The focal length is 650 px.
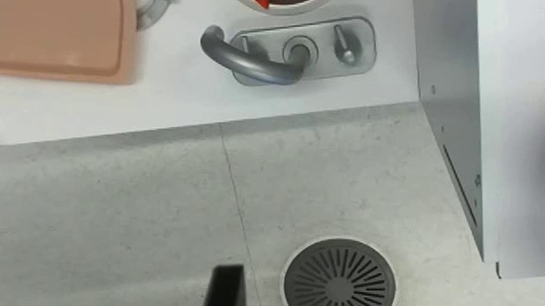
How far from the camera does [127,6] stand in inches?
27.49

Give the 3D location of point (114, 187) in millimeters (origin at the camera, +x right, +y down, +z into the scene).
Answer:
(-307, 69, 1292)

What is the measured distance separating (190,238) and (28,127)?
0.579 m

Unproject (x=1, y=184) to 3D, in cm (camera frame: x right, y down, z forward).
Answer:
(-53.3, 6.5, 132.0)

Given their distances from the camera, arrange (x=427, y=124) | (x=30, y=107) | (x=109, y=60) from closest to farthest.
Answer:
(x=109, y=60)
(x=30, y=107)
(x=427, y=124)

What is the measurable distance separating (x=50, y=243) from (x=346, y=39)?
2.925 feet

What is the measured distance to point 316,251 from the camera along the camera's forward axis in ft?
4.266

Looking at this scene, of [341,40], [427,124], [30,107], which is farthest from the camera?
[427,124]

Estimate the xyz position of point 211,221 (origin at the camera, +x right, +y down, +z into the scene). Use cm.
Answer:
(-12.0, 13.6, 129.4)

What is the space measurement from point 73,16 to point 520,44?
51.0 cm

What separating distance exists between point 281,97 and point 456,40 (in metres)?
0.344

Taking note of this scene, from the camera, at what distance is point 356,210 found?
125.8 centimetres

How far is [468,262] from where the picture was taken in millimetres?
1272

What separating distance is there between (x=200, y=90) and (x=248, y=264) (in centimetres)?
64.7

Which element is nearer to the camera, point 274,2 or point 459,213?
point 274,2

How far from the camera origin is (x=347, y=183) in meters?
1.242

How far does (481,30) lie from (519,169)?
7.8 cm

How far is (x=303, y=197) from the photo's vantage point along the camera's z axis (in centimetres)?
125.9

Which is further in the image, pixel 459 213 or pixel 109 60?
pixel 459 213

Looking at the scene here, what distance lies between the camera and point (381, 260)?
128.6cm

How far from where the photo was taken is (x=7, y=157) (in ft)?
4.271

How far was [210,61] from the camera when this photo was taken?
731 millimetres

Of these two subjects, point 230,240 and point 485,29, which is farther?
point 230,240
